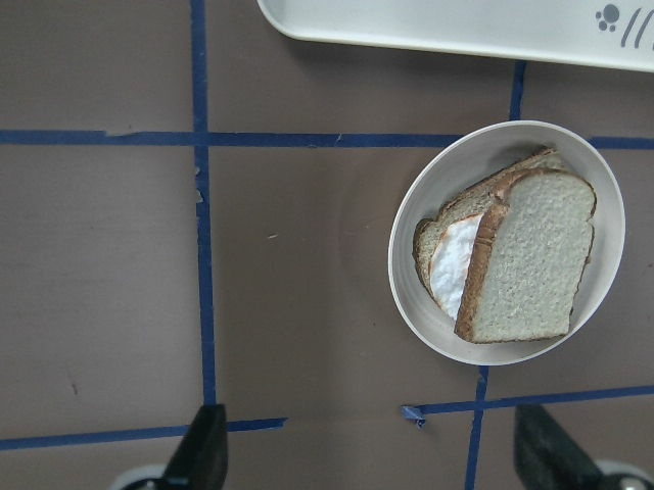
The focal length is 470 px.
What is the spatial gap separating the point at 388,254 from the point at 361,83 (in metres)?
0.129

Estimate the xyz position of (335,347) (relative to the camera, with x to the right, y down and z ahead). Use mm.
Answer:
(5, 85, 400)

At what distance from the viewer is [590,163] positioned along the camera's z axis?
37.2 centimetres

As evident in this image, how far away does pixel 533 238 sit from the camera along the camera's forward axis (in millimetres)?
357

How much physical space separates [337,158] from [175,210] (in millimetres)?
127

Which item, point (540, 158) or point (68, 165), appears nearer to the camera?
point (68, 165)

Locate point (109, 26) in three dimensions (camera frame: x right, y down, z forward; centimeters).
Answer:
(-14.6, -14.7, 31.5)

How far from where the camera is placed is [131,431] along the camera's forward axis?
15.35 inches

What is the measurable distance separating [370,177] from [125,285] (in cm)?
20.5

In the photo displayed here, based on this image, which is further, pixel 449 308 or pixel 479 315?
pixel 449 308

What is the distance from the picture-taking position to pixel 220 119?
0.340 metres

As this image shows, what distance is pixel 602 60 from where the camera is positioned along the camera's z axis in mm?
367

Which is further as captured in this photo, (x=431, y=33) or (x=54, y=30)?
(x=431, y=33)

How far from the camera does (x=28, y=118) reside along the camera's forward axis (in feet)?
1.052

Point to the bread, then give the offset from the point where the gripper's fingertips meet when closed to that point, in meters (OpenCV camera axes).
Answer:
(531, 255), offset (0.141, -0.051, 0.200)

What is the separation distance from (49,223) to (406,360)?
30.2 centimetres

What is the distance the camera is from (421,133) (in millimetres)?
366

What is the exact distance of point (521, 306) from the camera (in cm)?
36.9
